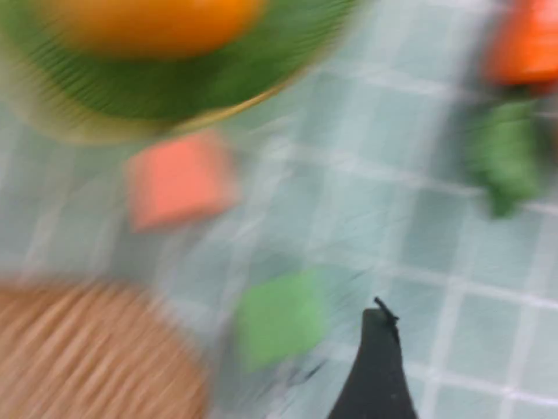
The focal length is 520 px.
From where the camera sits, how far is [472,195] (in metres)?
0.273

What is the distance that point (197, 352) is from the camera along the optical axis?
0.295 metres

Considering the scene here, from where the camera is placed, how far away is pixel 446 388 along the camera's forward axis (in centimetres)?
26.9

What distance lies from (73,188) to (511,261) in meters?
0.250

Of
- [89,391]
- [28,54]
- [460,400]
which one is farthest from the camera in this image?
[28,54]

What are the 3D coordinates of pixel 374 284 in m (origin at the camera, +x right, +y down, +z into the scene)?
(0.052, 0.040, 0.280)

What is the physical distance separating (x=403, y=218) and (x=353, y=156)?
0.043 metres

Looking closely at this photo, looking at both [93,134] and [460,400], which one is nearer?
[460,400]

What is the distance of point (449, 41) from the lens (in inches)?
11.11

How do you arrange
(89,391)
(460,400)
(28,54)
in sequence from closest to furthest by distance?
1. (89,391)
2. (460,400)
3. (28,54)

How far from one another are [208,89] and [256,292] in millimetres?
121

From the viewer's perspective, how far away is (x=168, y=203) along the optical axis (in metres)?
0.269

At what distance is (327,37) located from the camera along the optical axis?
0.882 ft

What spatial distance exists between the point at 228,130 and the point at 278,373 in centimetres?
13.9

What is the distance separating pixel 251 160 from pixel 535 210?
155 mm

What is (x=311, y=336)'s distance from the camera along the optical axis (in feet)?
0.827

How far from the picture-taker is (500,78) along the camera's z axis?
0.808 feet

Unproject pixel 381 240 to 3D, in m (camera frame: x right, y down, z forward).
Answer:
(0.055, 0.017, 0.281)

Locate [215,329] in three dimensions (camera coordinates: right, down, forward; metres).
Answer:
(-0.035, 0.067, 0.295)

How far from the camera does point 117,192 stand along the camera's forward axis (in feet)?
1.027

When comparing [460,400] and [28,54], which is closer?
[460,400]

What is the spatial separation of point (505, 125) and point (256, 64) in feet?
0.454

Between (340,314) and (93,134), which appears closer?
(340,314)
